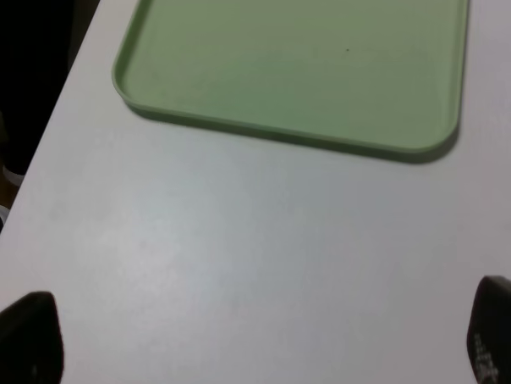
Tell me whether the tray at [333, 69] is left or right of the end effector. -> Pretty sure it's right.
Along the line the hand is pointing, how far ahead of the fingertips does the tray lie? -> Approximately 0.304 m.
